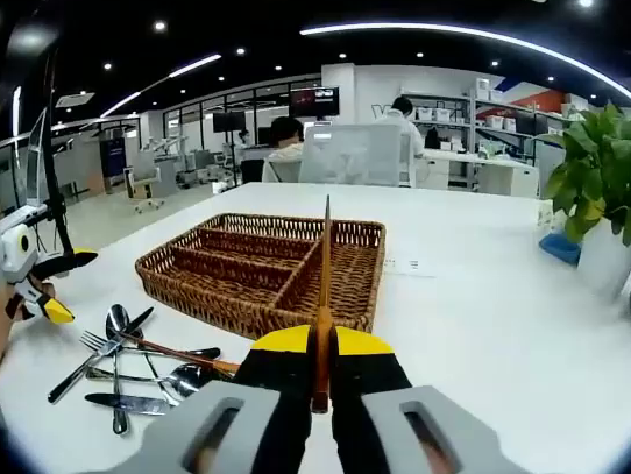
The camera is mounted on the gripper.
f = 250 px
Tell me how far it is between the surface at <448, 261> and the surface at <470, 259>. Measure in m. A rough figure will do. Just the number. 0.05
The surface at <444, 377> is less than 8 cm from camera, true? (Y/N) N
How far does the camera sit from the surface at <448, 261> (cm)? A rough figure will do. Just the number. 38
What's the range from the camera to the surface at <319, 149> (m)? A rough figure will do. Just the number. 1.05
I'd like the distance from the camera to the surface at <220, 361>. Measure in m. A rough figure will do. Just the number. 0.21
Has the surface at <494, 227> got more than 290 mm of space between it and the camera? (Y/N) Y
